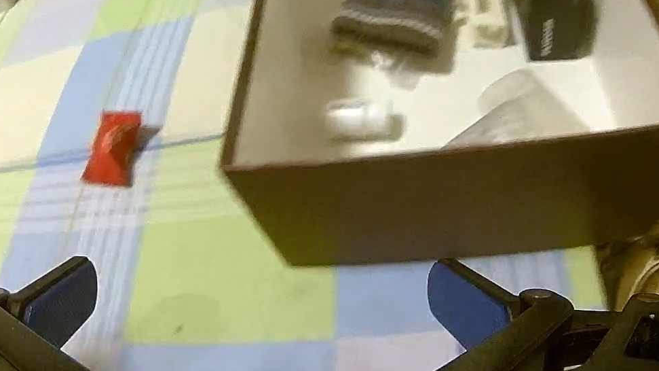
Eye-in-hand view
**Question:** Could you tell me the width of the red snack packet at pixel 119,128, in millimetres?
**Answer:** Close to 37 millimetres.

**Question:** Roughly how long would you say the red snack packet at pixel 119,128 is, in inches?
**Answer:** It's 2.5 inches long.

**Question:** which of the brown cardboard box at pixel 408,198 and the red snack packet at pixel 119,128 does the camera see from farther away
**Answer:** The red snack packet, I'd say.

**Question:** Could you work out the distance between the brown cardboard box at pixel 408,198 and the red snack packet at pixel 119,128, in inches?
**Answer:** Around 10.4 inches.

